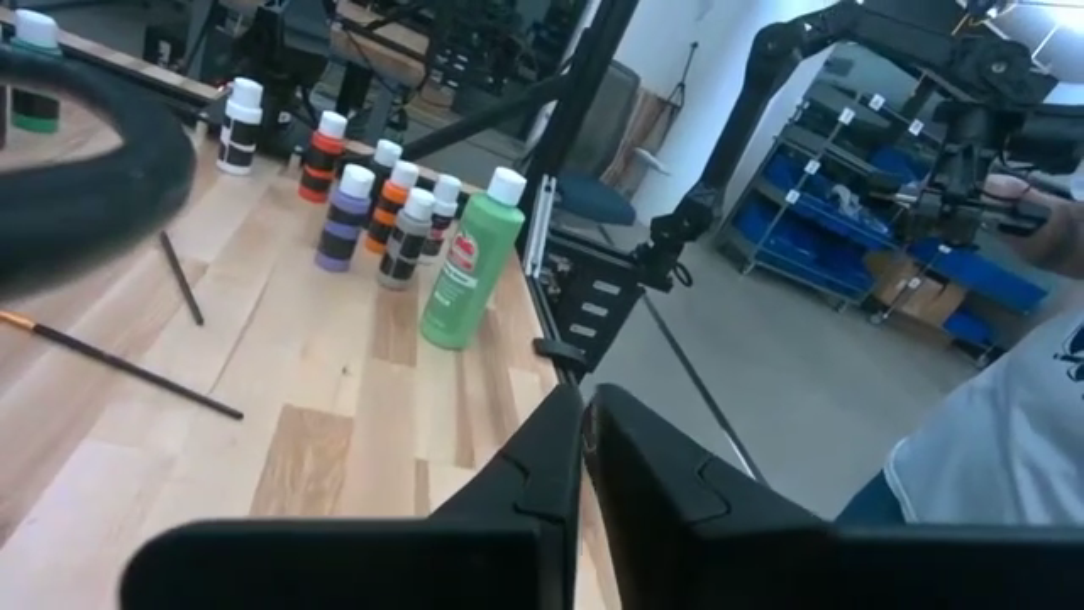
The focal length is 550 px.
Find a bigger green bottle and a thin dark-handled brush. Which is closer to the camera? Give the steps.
Bigger green bottle: pixel (492, 222), depth ≈ 44.6 cm
Thin dark-handled brush: pixel (51, 332), depth ≈ 32.9 cm
Compare the depths: 32.9 < 44.6
Closer: thin dark-handled brush
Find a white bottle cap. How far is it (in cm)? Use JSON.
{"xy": [510, 183], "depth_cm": 44.4}
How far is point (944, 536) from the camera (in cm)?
3.5
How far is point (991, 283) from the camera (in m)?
5.01
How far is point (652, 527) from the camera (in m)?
0.07
